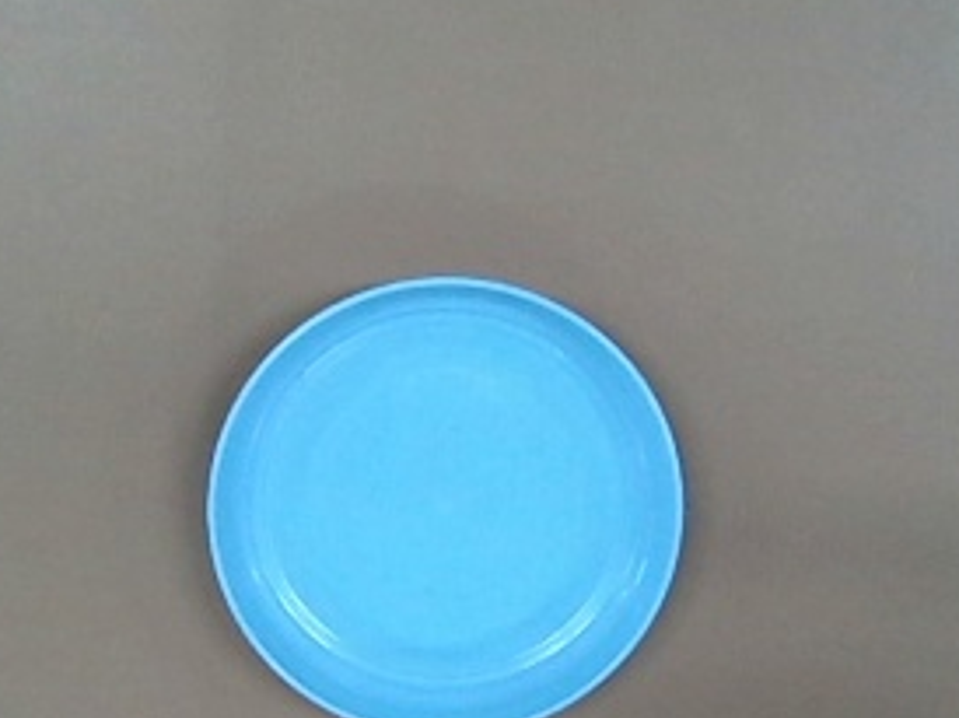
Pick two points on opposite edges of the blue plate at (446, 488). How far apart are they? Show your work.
Real span ≈ 19.8 cm
Edges: (208, 507), (680, 507)
Span in pixels = 680 − 208 = 472 px
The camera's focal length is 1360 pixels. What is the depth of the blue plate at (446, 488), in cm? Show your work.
Depth = focal length × real span ÷ span in pixels = 1360 × 19.8 ÷ 472 = 57.1 cm
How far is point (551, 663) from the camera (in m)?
0.594
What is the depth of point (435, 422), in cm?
57.5
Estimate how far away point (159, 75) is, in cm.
54.0
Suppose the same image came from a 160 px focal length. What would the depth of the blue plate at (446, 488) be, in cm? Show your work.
Depth = focal length × real span ÷ span in pixels = 160 × 19.8 ÷ 472 = 6.7 cm
